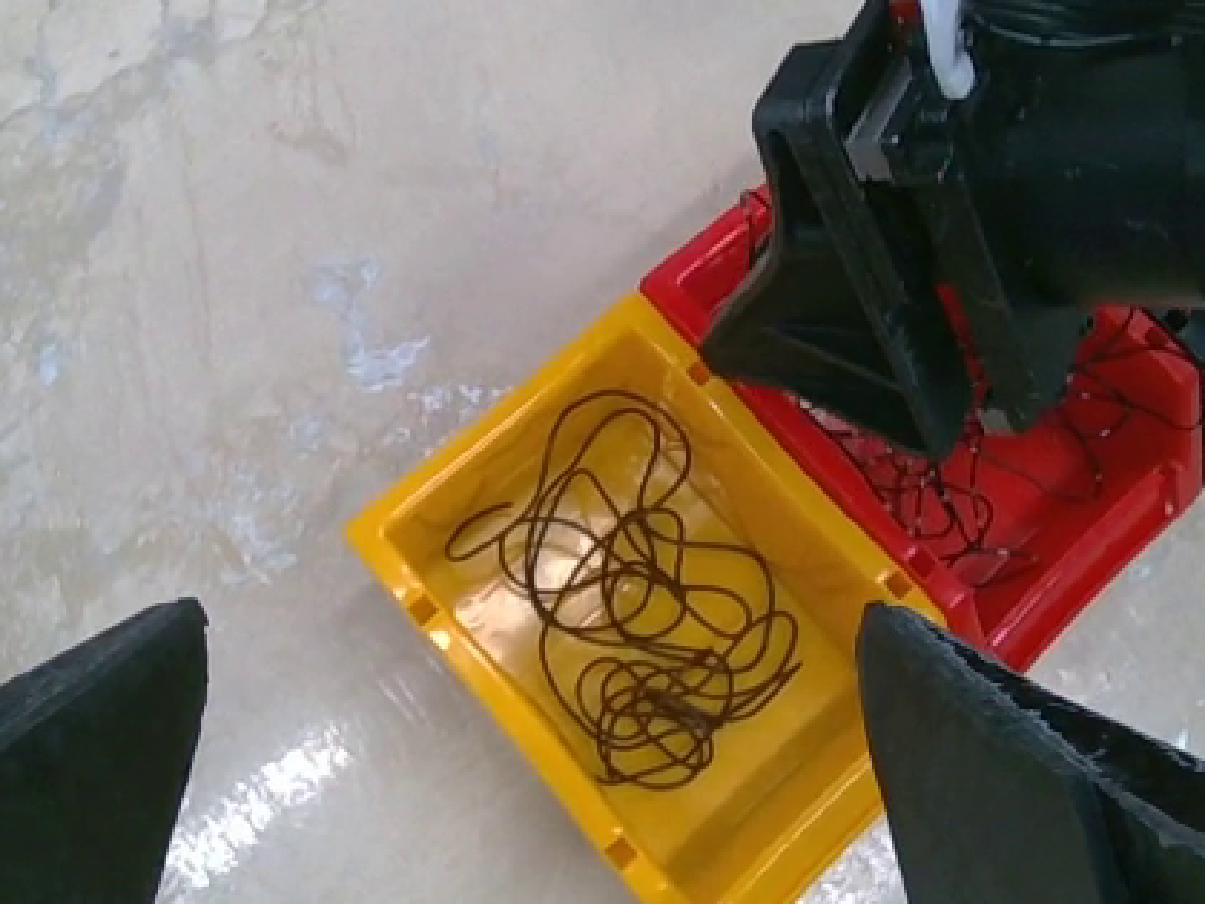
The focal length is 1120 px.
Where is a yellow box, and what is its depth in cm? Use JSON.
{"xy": [721, 853], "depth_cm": 37.3}
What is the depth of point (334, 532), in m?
0.41
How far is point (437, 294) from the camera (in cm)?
43.5
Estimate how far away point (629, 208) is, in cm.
44.9
